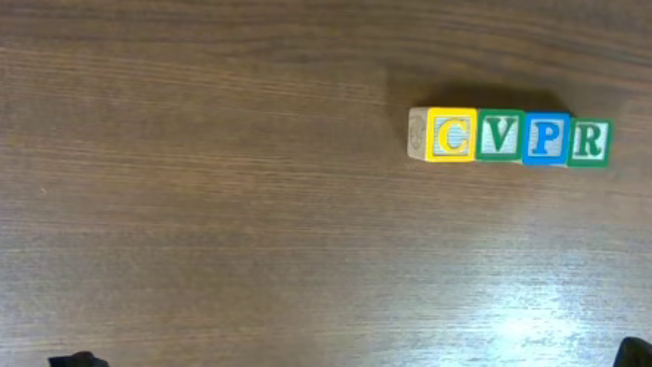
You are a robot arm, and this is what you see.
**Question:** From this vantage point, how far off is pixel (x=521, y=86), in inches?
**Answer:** Pixel (x=521, y=86) sits about 11.9 inches away.

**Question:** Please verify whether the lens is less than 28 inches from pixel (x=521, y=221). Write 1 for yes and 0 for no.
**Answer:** 1

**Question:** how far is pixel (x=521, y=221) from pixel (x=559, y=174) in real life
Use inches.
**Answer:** I'd say 1.6 inches.

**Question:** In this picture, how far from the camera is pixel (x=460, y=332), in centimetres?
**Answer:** Pixel (x=460, y=332) sits about 32.3 centimetres away.

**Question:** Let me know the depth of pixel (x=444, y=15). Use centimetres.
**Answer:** Maybe 28.8 centimetres.

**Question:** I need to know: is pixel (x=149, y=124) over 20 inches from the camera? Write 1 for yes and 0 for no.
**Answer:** 0

